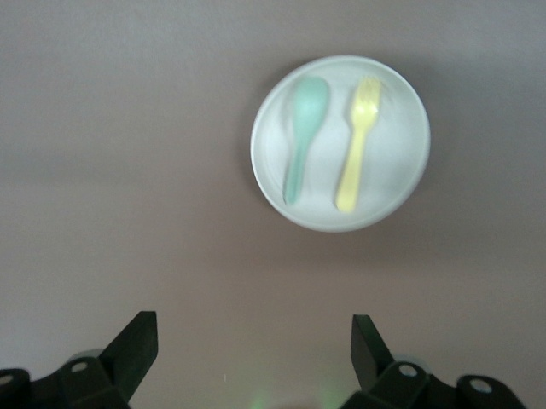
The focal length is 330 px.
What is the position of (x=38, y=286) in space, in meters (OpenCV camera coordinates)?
(-0.348, 0.116, 0.482)

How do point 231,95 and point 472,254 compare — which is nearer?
point 231,95

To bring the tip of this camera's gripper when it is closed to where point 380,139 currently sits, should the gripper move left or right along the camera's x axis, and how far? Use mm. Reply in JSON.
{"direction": "right", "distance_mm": 133}

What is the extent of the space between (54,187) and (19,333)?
282 mm

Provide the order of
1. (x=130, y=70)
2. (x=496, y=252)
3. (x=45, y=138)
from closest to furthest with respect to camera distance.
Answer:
1. (x=130, y=70)
2. (x=45, y=138)
3. (x=496, y=252)

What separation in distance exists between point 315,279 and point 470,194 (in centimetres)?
23.3

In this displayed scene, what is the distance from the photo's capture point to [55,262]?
46.2 cm

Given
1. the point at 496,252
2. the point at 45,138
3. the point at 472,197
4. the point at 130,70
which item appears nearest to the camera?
the point at 130,70

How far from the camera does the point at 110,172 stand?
1.328 feet

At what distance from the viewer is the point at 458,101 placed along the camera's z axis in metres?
0.37

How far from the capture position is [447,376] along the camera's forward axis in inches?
22.15

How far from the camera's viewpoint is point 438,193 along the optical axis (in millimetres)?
418

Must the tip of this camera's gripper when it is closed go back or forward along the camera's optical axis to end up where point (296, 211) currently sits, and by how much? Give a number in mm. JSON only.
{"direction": "forward", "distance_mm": 255}

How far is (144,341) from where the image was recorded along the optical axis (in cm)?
13.6

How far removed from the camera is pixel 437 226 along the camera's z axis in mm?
438

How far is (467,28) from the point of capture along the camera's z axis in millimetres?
338

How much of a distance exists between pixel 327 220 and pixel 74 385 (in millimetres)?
355

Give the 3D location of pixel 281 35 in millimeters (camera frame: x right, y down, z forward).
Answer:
(6, -180, 341)

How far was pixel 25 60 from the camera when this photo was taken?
350mm

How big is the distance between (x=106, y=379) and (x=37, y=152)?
396 millimetres

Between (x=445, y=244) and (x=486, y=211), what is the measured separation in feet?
0.22

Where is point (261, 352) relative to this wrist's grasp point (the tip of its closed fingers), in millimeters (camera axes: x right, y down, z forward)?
(-13, 174, 376)

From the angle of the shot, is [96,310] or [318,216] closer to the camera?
[318,216]

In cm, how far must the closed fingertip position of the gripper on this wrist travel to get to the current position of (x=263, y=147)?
26.1

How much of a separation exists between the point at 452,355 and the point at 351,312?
0.20 m

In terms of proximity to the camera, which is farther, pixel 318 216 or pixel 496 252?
pixel 496 252

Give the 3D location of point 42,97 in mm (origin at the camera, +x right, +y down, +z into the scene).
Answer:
(-261, -124, 367)
